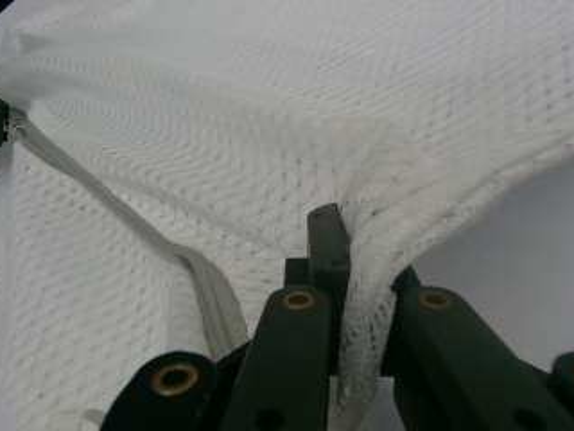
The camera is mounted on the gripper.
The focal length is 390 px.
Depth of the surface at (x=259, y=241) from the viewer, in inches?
About 5.9 in
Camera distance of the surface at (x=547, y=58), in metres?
About 0.141 m
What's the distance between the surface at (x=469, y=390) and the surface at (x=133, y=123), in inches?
About 8.7 in
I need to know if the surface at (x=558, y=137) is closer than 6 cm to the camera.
No
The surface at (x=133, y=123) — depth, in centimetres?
About 22.6 cm
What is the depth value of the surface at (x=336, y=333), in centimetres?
About 8.1 cm
